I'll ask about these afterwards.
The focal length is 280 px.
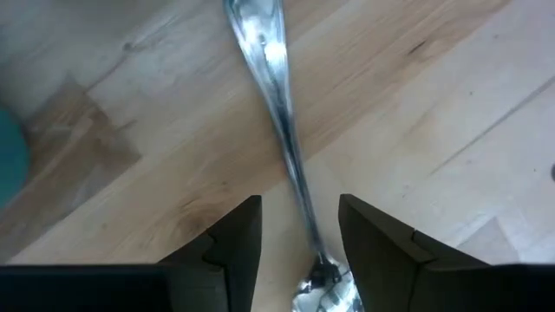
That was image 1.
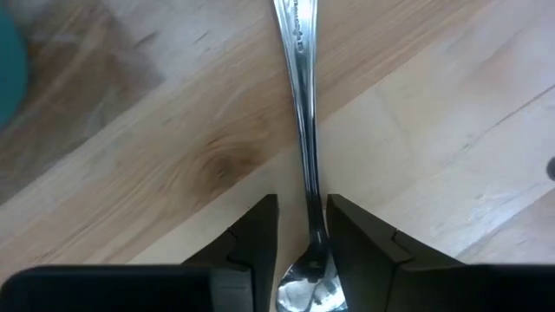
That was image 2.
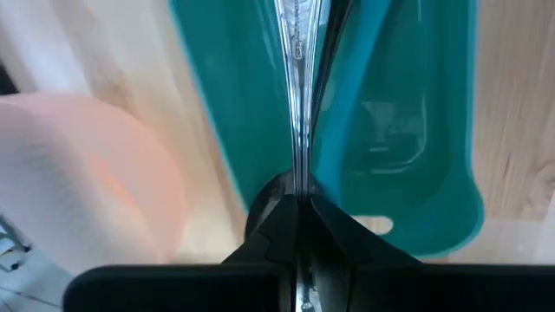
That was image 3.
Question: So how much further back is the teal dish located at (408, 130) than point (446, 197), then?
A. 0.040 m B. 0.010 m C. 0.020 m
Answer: C

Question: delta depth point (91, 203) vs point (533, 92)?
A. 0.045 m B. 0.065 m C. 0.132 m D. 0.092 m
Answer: C

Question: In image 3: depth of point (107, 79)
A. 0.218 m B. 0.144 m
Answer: A

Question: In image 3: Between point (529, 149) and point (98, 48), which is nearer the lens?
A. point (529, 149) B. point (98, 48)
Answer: A

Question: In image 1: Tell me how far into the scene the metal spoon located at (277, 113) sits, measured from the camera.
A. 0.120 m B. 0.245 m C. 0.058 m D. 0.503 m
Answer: A

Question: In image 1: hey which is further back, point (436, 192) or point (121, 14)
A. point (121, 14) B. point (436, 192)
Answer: B

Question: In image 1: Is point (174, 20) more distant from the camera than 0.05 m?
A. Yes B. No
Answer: A

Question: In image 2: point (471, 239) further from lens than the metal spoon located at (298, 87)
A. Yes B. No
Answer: A

